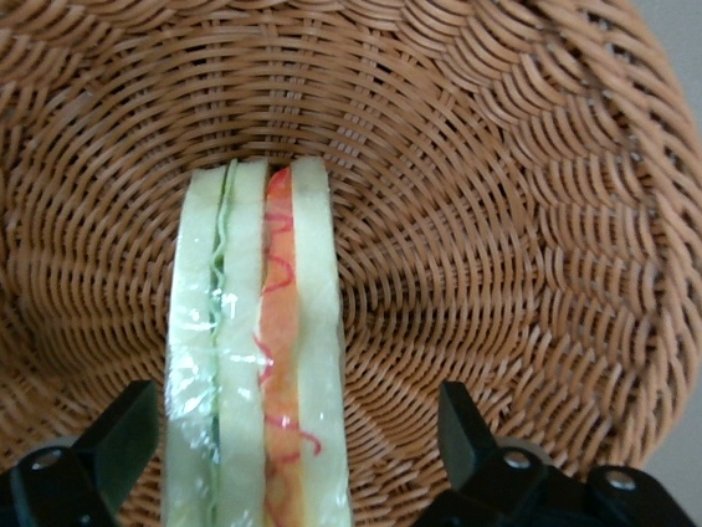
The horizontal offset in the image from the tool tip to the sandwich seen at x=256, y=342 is 0.01 m to the left.
